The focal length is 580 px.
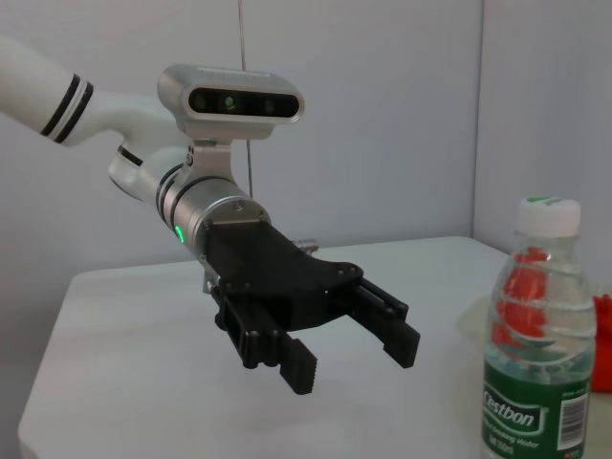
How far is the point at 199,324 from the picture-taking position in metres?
0.58

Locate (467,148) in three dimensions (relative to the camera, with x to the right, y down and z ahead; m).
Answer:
(0.235, -0.124, 0.885)

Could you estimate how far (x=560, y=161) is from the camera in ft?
2.37

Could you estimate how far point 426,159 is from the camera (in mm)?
871

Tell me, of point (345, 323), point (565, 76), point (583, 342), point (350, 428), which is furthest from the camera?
point (565, 76)

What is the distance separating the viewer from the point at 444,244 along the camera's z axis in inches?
33.35

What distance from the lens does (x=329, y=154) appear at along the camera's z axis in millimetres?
830

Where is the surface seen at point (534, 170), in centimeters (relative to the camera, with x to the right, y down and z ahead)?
(29.3, -7.9, 77.3)

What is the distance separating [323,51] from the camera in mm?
793

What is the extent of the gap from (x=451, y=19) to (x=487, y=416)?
2.118ft

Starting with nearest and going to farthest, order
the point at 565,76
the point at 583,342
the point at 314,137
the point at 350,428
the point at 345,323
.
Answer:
the point at 583,342 → the point at 350,428 → the point at 345,323 → the point at 565,76 → the point at 314,137

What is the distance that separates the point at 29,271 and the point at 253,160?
32.3 centimetres

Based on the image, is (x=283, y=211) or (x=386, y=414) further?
(x=283, y=211)

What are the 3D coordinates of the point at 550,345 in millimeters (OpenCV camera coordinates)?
(123, 60, 303)

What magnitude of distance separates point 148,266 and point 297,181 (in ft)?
0.77

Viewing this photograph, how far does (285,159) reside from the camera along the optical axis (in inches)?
32.10

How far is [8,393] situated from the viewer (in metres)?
0.77

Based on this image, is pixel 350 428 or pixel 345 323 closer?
pixel 350 428

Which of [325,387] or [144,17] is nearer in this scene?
[325,387]

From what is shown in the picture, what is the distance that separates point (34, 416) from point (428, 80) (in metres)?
0.66

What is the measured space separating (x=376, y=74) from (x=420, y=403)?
522mm

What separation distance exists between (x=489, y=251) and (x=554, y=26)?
0.975 ft

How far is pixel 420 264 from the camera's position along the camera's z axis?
758 mm
